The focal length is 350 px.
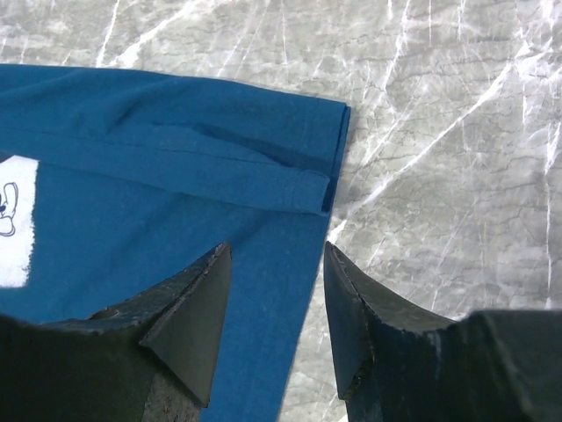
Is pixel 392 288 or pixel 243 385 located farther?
pixel 243 385

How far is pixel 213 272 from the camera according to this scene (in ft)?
0.377

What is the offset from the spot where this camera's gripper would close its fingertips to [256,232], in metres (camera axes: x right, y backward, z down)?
(-0.018, -0.104, -0.002)

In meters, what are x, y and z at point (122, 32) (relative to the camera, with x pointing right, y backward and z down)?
(-0.134, -0.277, -0.143)

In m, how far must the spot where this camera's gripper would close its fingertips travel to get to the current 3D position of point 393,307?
0.075

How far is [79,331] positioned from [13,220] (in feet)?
1.132

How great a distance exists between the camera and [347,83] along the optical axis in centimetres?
23.8

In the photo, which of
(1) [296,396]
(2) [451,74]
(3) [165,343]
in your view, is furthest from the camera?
(1) [296,396]

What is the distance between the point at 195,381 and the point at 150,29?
27.3cm

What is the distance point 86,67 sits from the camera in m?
0.284

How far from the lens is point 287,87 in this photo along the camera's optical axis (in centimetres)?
24.8

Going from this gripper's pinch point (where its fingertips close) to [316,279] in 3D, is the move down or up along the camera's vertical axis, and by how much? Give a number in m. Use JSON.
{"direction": "down", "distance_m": 0.032}

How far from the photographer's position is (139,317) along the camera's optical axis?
0.071m

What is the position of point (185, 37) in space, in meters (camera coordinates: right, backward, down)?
(-0.079, -0.265, -0.133)

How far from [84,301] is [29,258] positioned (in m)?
0.070

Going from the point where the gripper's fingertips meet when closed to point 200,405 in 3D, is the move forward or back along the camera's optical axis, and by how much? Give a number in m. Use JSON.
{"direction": "back", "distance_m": 0.048}

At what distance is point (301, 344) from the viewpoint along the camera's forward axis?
25.4 centimetres

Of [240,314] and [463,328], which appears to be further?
[240,314]

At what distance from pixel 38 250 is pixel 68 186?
0.066 m

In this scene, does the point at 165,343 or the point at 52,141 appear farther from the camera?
the point at 52,141

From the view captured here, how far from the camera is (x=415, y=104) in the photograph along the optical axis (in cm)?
22.8

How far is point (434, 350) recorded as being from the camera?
43 millimetres

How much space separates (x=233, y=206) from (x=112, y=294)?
5.16 inches

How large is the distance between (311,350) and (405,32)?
230 millimetres

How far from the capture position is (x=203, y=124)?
0.254 meters

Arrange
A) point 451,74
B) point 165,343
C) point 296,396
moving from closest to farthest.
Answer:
point 165,343 → point 451,74 → point 296,396

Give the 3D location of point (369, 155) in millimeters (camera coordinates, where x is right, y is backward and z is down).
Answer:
(56, -237, -37)
